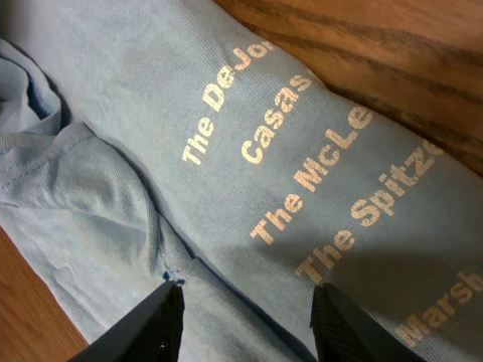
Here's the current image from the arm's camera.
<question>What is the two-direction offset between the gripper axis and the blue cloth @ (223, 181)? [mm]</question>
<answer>8 to the left, 22 up</answer>
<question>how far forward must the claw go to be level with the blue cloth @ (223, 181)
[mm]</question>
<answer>34</answer>
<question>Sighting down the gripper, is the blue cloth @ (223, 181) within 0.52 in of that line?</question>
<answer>nope</answer>
